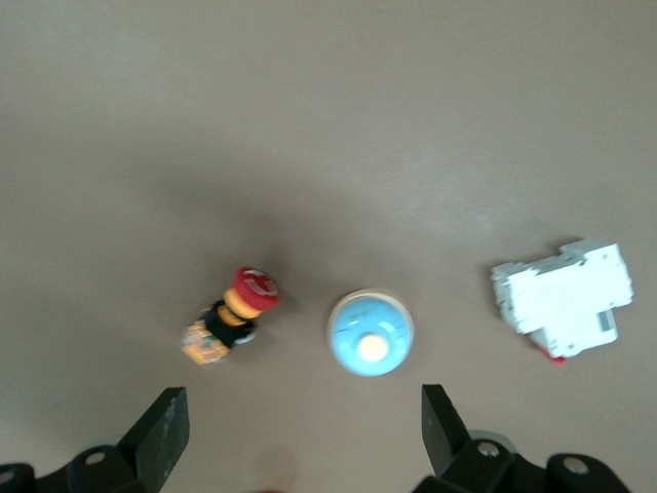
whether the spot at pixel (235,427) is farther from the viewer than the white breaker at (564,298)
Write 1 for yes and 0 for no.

1

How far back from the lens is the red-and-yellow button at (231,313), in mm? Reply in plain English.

The red-and-yellow button at (231,313) has a depth from the camera of 294 mm.

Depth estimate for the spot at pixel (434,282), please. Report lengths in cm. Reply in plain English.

In camera coordinates, the spot at pixel (434,282) has a depth of 30.8 cm.

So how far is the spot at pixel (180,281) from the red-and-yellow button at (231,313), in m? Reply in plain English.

The 3D distance between the spot at pixel (180,281) and the red-and-yellow button at (231,313) comes to 0.059 m.

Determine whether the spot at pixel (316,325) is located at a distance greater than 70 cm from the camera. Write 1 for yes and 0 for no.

0

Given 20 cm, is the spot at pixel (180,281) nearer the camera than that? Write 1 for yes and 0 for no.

0

